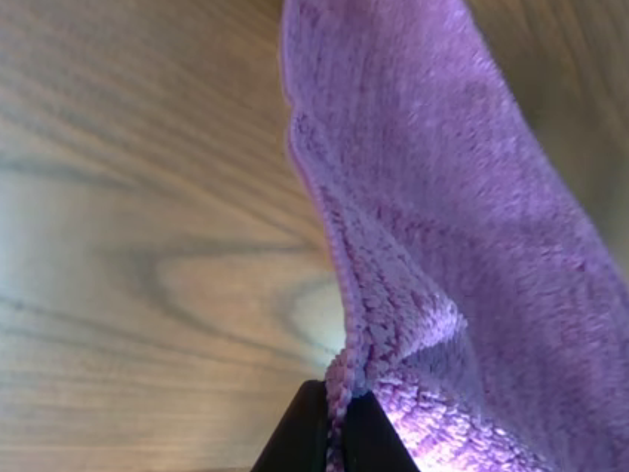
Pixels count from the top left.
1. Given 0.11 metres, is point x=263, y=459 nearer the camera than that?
Yes.
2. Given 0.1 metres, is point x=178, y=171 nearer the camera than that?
No.
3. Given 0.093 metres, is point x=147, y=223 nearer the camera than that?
No.
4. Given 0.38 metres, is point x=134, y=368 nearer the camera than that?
Yes.
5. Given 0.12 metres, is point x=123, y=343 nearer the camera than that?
No.
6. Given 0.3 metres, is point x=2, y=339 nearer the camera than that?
Yes.
